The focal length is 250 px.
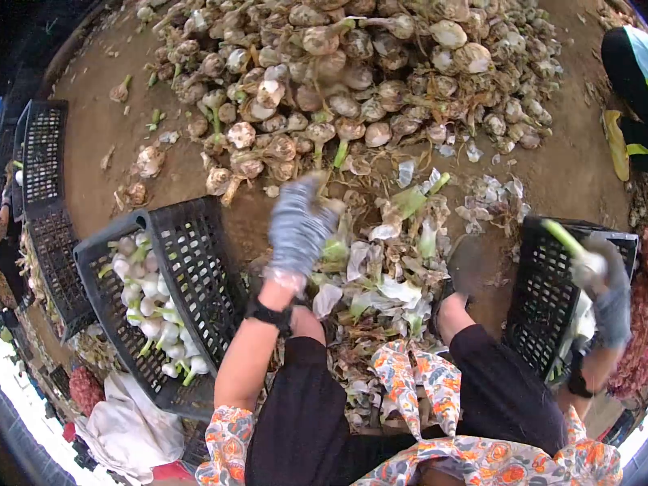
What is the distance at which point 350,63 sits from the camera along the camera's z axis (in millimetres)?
322

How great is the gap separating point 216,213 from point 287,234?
25.7 cm

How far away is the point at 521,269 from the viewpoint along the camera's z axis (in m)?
0.477

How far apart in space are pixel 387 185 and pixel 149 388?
751mm

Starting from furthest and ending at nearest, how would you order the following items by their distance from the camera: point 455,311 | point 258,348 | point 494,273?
point 494,273 > point 455,311 > point 258,348

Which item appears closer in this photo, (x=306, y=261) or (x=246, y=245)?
(x=306, y=261)

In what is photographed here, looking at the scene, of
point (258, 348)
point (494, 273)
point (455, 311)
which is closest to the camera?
point (258, 348)

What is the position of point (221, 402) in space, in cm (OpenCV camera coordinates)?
(-14.6, 21.9, 27.3)

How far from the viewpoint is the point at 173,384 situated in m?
0.484

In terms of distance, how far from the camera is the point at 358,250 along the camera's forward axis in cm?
47.5

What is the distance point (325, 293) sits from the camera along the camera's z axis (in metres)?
0.489

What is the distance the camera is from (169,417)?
2.271 feet

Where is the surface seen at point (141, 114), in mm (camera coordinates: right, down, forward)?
(-501, -348, 468)

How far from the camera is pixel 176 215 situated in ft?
1.177

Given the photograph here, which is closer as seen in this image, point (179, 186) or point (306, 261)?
point (306, 261)

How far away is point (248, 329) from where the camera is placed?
0.291 meters

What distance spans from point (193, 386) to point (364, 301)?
0.495 metres

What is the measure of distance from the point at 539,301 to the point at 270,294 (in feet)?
1.857

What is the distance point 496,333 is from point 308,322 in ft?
1.690

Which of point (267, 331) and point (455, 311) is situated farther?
point (455, 311)

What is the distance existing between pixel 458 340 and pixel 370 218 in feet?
0.984

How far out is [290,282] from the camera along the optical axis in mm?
295

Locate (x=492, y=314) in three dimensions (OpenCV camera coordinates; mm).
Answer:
(437, 185, 518)
